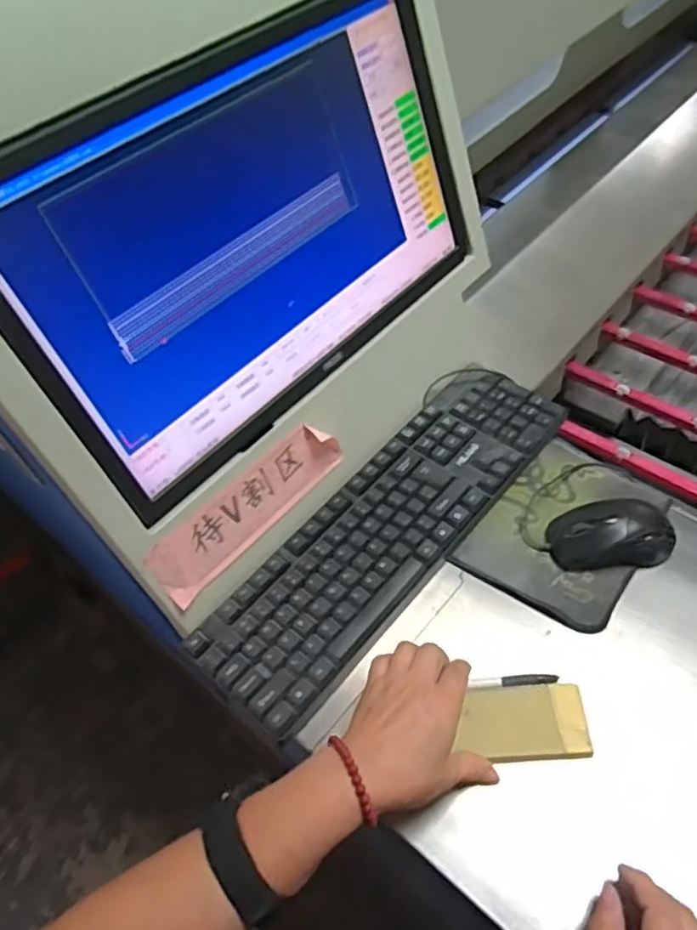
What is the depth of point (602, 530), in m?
0.557
